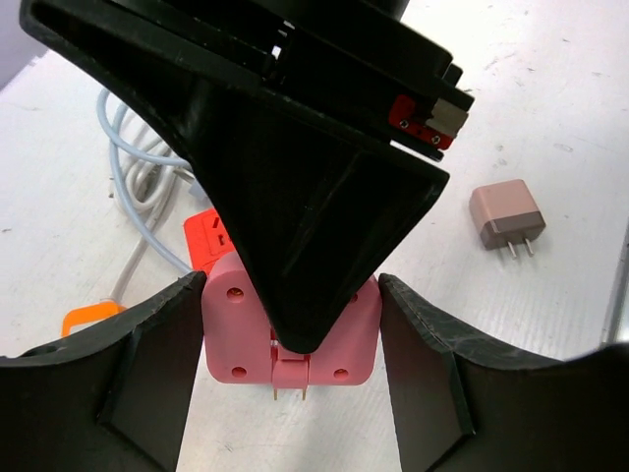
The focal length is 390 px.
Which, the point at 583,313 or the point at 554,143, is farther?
the point at 554,143

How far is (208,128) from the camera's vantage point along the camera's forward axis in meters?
0.090

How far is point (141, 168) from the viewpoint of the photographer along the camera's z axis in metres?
0.353

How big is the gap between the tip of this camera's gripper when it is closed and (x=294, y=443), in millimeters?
175

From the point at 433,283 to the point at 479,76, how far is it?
22.4 centimetres

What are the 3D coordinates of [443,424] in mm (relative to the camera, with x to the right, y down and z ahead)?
(27, 36, 76)

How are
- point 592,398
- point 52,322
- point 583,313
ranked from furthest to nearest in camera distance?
1. point 52,322
2. point 583,313
3. point 592,398

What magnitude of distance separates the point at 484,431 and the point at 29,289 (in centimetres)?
42.3

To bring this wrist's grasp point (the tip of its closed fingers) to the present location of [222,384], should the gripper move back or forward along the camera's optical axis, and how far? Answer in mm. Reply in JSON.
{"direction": "forward", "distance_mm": 146}

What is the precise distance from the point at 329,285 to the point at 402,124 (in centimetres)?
5.1

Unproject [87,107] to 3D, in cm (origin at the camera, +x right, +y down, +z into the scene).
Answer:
(-26.6, -16.0, 46.5)

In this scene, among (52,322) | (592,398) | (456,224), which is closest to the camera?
(592,398)

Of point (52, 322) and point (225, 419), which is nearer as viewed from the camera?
point (225, 419)

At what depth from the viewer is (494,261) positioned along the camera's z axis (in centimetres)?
30.0

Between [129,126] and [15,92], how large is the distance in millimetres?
205

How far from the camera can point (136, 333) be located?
87 mm

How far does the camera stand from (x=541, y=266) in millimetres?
292

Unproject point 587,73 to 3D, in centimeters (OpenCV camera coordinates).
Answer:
(26.4, -15.7, 35.9)

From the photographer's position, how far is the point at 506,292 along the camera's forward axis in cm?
28.8

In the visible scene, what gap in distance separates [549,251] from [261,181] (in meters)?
0.280

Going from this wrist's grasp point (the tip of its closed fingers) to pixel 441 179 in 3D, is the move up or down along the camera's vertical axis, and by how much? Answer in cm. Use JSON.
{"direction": "up", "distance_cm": 3.2}

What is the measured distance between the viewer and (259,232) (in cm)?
10.8

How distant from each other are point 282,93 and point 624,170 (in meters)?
0.351

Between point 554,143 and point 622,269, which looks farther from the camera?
point 554,143

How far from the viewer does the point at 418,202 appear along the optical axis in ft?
0.332

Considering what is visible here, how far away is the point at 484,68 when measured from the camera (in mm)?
383

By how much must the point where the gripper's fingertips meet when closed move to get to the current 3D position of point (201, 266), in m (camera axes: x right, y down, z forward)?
(-0.061, 0.000, 0.093)
